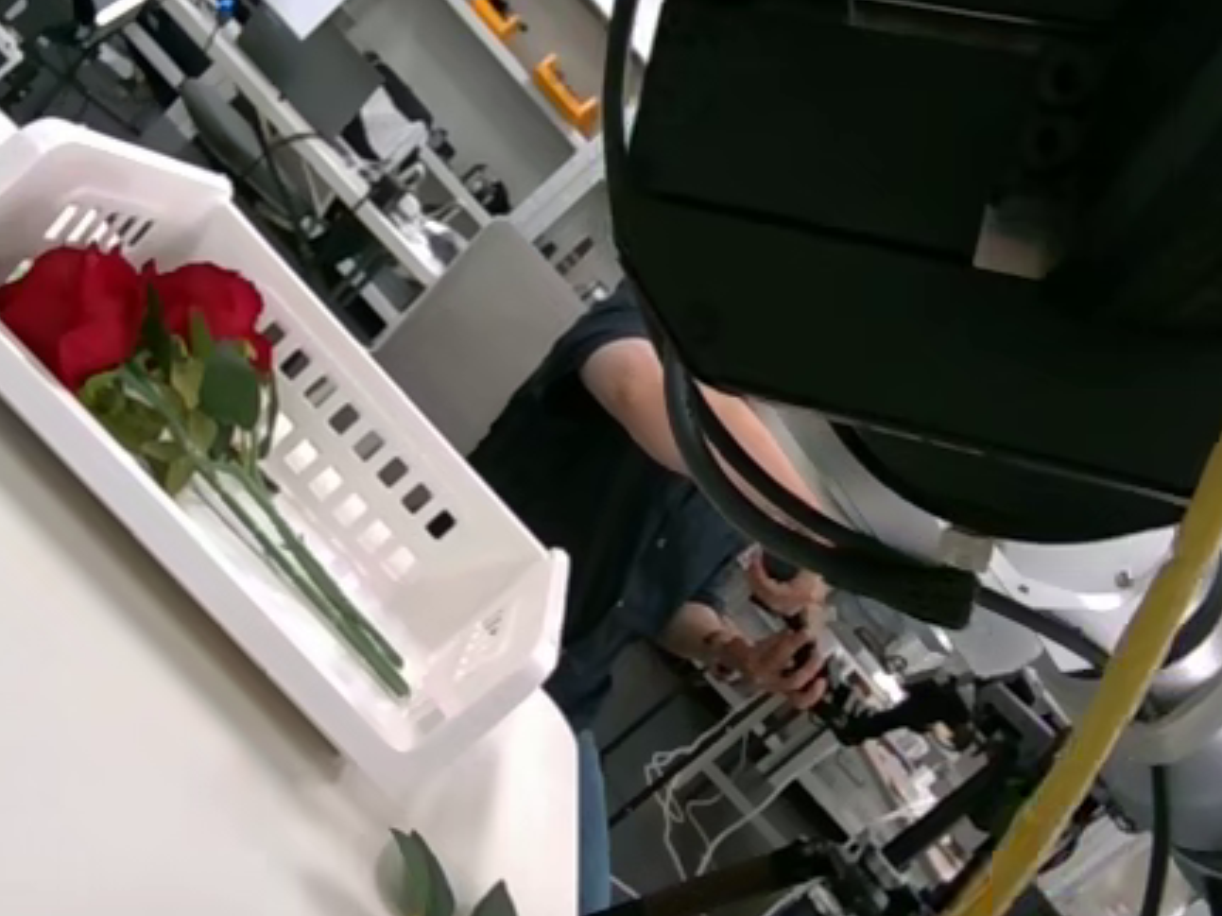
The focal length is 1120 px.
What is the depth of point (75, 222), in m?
0.60
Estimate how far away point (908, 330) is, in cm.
12.7
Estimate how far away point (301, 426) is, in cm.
77.3
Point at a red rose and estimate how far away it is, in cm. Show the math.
Location: (75, 313)
Endpoints: (36, 259), (126, 357)
Span in pixels = sqrt((126 - 36)^2 + (357 - 259)^2) = 133 px
Real span ≈ 6.4 cm
Depth = focal length * real span / span in pixels = 1120 * 6.4 / 133 = 53.9 cm
